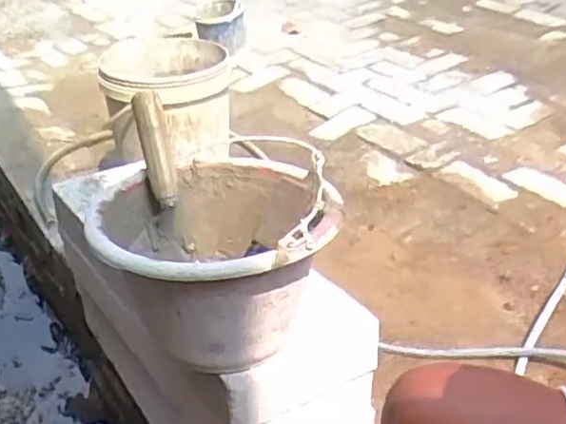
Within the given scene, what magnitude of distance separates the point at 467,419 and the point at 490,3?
213.6 centimetres

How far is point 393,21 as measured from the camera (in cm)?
227.2

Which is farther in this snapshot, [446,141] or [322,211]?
[446,141]

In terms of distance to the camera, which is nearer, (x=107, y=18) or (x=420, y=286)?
(x=420, y=286)

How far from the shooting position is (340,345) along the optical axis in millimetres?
727

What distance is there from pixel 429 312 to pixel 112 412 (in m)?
0.701

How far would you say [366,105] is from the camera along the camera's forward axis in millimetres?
1814

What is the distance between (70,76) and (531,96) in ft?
4.481

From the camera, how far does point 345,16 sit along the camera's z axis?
7.444 ft

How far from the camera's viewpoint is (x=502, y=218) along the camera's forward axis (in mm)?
1400

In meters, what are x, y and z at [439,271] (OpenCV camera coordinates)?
(0.312, 0.119, 1.340)

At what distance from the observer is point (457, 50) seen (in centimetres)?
208.2

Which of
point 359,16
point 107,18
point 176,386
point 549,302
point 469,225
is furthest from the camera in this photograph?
point 107,18

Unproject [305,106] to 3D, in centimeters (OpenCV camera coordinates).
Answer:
(6.4, -29.5, 186.9)

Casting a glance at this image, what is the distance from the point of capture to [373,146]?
1686 millimetres

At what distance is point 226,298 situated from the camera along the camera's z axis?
1.954 feet

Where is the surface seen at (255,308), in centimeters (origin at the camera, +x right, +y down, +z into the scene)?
(-2.6, 8.9, 61.2)

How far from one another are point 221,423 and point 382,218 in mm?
873

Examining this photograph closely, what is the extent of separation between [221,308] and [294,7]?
2.136 meters

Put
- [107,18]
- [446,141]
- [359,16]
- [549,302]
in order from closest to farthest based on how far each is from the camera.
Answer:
1. [549,302]
2. [446,141]
3. [359,16]
4. [107,18]

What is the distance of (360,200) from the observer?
1541mm

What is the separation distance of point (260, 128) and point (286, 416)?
4.536 ft

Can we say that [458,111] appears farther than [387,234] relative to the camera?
Yes
